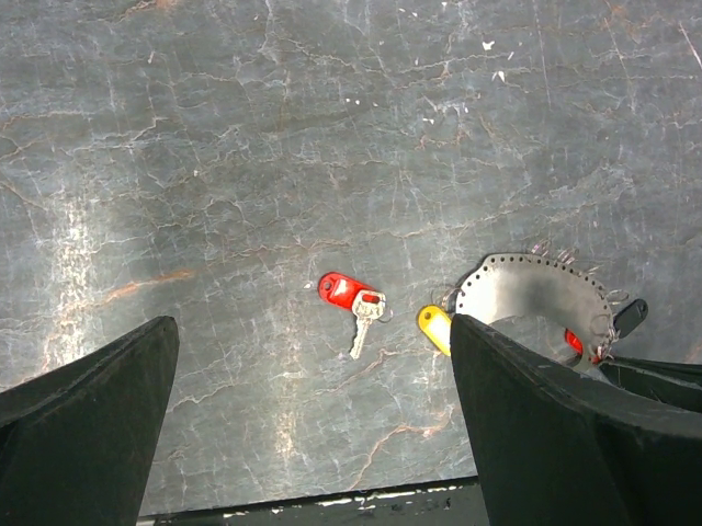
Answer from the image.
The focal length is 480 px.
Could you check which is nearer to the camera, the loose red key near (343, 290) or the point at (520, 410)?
point at (520, 410)
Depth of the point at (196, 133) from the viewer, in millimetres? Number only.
290
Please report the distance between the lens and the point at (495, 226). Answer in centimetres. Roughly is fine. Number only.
39
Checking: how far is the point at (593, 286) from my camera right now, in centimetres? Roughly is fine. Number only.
44
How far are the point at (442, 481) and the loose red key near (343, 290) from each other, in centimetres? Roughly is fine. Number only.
19
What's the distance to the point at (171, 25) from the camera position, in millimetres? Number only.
277
